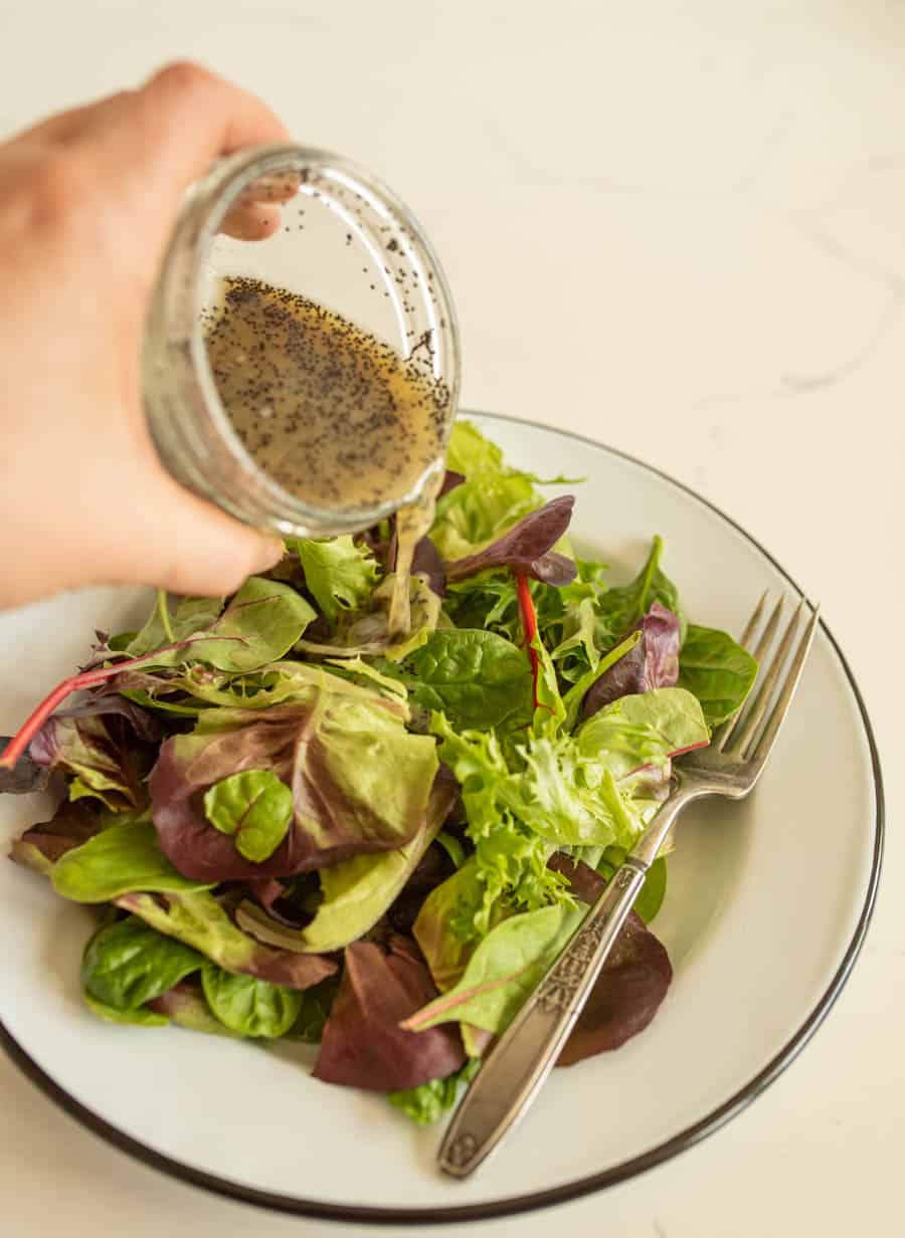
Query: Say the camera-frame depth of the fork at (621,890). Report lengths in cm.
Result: 41 cm
